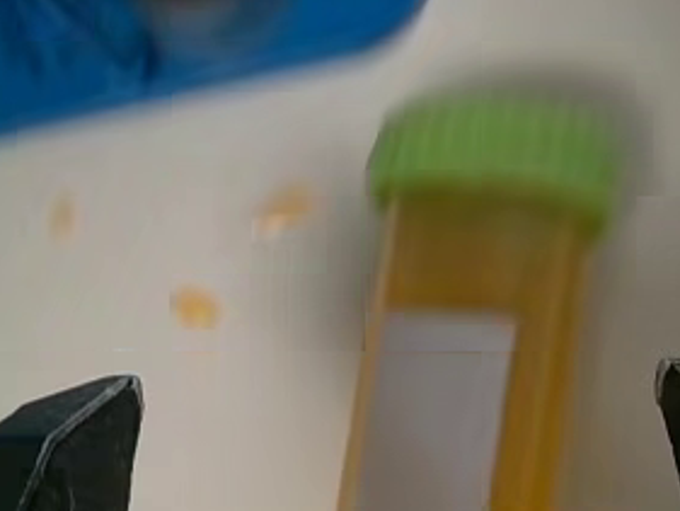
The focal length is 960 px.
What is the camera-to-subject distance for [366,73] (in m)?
0.16

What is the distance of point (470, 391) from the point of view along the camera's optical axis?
12.2cm

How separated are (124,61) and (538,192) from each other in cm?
7.8

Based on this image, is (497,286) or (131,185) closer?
(497,286)

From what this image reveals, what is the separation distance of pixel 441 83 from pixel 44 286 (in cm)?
7.6

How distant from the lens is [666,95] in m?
0.15

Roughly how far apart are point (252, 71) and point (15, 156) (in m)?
0.05

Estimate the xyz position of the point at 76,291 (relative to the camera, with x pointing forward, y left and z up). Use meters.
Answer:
(0.164, 0.046, -0.006)

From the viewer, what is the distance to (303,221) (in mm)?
157

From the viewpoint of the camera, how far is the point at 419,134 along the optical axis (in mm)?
128

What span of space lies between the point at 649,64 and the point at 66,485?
111mm

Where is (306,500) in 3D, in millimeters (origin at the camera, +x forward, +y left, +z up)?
(144, 5, -37)

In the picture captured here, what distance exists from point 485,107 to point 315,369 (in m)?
0.05

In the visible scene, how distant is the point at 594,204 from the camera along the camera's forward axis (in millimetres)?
126

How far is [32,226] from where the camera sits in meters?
0.17

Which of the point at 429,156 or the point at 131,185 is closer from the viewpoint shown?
the point at 429,156

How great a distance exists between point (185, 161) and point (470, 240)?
0.199 ft

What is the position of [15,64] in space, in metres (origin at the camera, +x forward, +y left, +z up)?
(0.172, 0.058, 0.034)

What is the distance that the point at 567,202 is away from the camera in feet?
0.41

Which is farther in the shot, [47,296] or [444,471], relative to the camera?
[47,296]

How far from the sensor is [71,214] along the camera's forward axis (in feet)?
0.55
